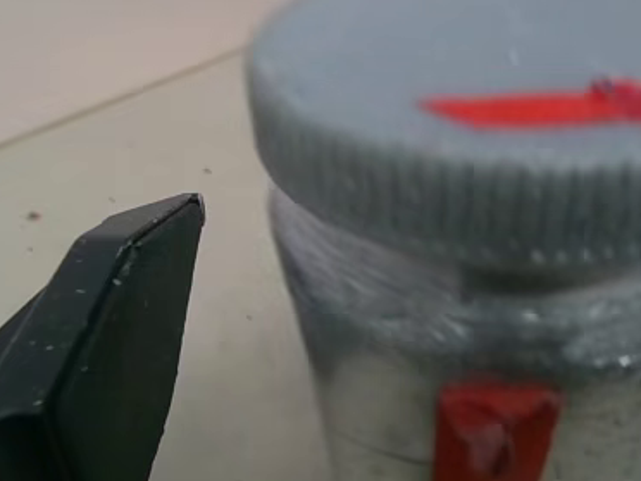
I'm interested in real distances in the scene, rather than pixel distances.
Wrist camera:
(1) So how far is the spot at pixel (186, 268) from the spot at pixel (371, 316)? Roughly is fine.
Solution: The actual distance between the spot at pixel (186, 268) and the spot at pixel (371, 316) is close to 38 millimetres.
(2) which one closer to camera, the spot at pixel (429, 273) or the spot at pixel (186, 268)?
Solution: Between the spot at pixel (429, 273) and the spot at pixel (186, 268), the lens is nearest to the spot at pixel (429, 273).
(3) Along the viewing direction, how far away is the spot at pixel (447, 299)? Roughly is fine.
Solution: Relative to the camera, the spot at pixel (447, 299) sits at a depth of 61 millimetres.
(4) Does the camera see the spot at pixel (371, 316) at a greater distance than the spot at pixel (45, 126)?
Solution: No
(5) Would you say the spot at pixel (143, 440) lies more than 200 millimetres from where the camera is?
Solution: No
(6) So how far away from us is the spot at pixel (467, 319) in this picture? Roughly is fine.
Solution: Looking through the camera, the spot at pixel (467, 319) is about 60 millimetres away.
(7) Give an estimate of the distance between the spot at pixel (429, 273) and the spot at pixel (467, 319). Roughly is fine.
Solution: Measured point to point, the spot at pixel (429, 273) and the spot at pixel (467, 319) are 5 millimetres apart.
